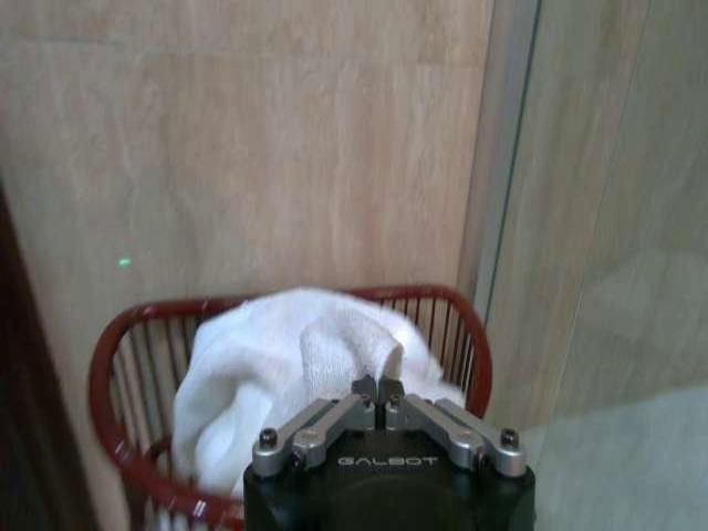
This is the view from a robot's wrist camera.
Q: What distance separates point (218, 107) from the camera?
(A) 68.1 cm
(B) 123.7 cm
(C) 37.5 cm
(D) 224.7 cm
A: C
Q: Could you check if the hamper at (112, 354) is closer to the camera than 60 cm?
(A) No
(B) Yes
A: B
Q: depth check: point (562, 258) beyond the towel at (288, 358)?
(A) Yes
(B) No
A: A
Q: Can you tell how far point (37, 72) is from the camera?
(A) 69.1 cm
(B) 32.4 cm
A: B
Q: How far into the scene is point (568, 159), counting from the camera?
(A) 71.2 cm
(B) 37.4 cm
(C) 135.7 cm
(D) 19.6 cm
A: B
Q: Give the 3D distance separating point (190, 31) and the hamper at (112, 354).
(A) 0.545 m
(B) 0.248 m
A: B
